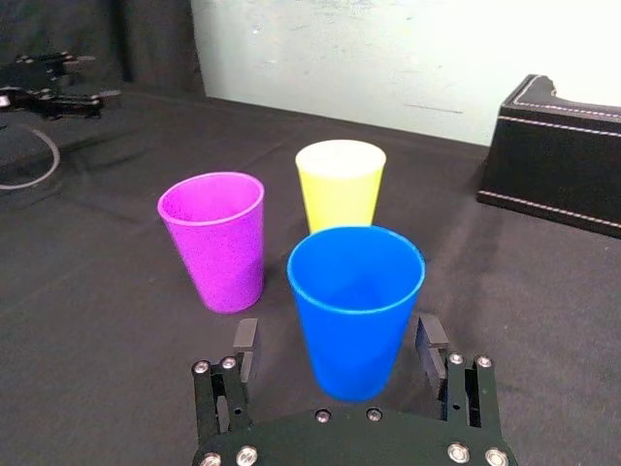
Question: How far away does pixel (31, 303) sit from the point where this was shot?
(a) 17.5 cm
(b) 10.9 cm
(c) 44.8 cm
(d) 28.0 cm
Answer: (d) 28.0 cm

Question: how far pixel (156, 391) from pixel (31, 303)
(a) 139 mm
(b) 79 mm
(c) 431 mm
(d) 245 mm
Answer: (a) 139 mm

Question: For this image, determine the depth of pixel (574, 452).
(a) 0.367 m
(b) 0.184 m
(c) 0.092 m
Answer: (b) 0.184 m

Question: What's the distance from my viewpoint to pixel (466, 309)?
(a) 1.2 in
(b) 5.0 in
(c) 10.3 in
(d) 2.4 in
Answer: (c) 10.3 in

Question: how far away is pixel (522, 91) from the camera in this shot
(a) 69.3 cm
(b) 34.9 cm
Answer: (b) 34.9 cm

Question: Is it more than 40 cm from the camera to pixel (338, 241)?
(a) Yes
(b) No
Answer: (b) No

